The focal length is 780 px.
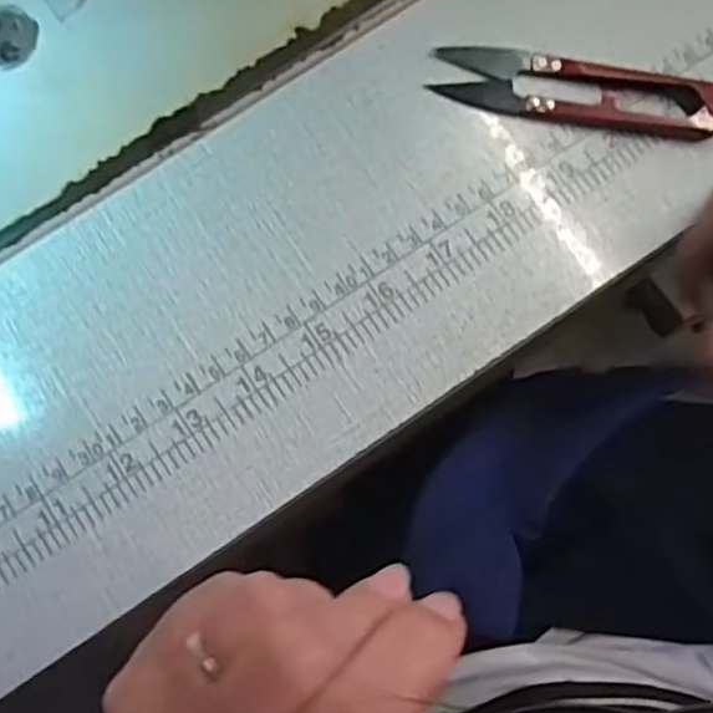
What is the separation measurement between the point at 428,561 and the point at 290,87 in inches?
7.22

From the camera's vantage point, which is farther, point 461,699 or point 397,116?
point 461,699

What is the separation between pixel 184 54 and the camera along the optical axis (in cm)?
29.7

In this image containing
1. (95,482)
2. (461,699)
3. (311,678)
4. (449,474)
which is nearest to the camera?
(311,678)

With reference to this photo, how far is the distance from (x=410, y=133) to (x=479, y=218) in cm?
4.0

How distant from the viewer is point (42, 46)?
30.3 centimetres

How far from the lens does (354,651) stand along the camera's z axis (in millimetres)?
147

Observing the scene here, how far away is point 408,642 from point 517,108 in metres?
0.20

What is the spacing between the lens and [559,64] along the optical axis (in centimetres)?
28.0

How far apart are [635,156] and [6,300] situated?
22.1cm

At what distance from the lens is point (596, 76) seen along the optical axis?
0.920 ft

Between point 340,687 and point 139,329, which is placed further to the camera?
point 139,329

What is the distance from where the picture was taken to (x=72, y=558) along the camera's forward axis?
25.3cm

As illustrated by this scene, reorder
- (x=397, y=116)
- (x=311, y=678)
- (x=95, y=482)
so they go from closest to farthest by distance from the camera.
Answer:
(x=311, y=678)
(x=95, y=482)
(x=397, y=116)

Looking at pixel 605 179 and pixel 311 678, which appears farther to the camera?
pixel 605 179

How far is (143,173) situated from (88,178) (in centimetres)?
1.9

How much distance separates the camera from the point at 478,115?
0.927 feet

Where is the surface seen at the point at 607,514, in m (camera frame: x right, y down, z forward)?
(0.173, 0.110, 0.516)

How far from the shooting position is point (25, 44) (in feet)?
1.00

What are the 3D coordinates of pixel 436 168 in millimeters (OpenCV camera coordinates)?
(29, -64, 279)

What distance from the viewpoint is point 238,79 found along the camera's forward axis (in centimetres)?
29.4

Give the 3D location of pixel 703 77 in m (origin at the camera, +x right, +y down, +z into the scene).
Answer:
(0.124, -0.097, 0.280)

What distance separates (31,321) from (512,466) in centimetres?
16.8
